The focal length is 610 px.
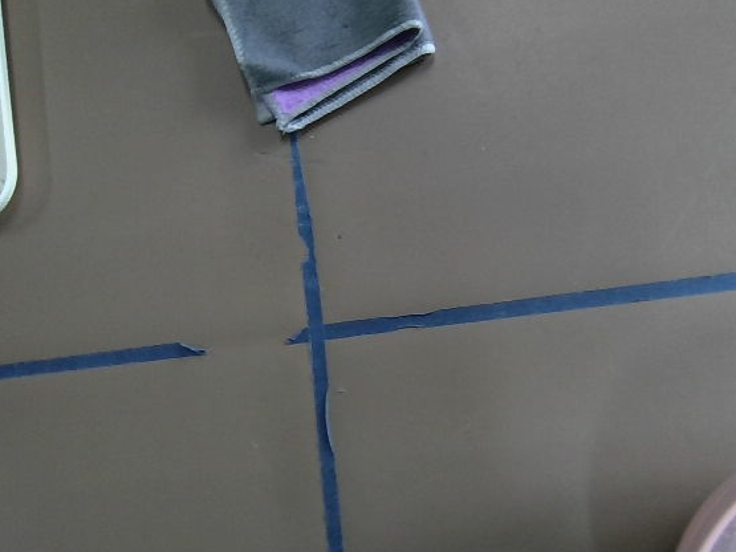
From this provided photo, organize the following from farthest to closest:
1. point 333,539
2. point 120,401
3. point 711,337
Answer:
point 120,401, point 333,539, point 711,337

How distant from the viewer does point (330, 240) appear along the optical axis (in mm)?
387

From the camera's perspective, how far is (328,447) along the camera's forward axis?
376 mm

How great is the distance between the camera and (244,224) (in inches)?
15.66

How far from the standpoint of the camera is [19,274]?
1.395ft

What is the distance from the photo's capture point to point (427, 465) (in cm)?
36.4

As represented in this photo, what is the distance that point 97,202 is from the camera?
0.42 meters

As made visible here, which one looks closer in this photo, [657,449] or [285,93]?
[657,449]

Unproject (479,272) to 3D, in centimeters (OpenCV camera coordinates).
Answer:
(6.7, -0.2, 36.8)

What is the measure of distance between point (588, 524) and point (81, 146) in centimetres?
40.3

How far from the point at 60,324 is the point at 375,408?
0.22m

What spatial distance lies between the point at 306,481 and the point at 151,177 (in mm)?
222

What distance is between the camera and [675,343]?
1.129ft

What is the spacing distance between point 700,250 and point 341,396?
0.745ft

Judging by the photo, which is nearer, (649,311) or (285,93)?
(649,311)

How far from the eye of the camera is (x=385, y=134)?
386 mm

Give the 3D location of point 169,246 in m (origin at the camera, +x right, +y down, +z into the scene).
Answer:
(-0.130, -0.019, 0.406)

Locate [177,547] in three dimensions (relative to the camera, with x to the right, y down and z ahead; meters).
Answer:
(-0.121, 0.172, 0.389)

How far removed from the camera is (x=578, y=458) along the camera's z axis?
13.72 inches

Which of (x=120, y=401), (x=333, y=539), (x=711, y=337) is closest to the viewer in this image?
(x=711, y=337)

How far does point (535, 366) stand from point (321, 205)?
0.16m

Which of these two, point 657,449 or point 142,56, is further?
point 142,56

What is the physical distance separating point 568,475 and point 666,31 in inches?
10.51
